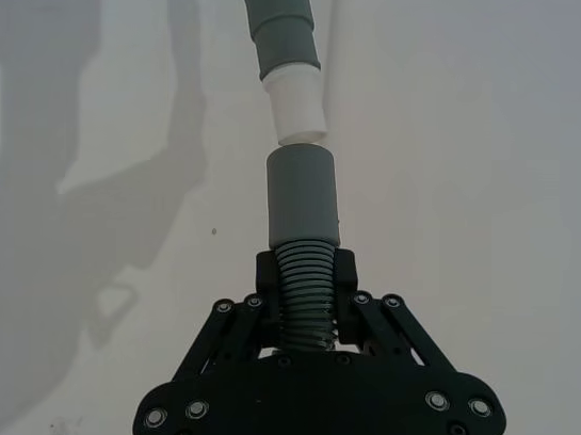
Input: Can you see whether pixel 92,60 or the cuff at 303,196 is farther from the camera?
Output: pixel 92,60
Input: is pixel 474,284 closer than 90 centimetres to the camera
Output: yes
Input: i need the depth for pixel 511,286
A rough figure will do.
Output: 36 centimetres
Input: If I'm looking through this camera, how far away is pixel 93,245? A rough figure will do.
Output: 26 centimetres
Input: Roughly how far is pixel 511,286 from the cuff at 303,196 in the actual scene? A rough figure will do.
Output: 28 centimetres
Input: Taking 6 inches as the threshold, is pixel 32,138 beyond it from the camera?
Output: yes
